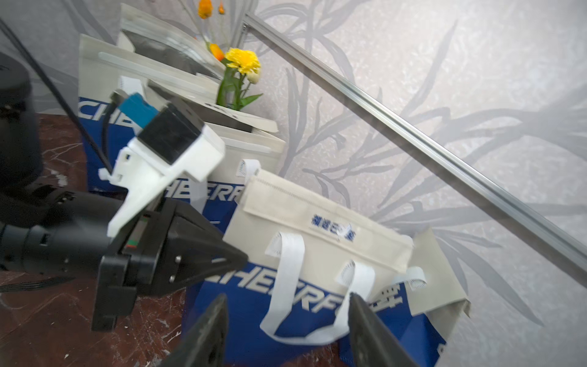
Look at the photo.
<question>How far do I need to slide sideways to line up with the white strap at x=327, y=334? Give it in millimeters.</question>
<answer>Something like 46mm right.</answer>
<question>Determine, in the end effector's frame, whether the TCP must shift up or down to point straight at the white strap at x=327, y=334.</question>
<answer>Move the gripper down.</answer>
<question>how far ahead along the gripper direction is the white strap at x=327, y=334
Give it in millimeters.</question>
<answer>The white strap at x=327, y=334: 81mm.</answer>
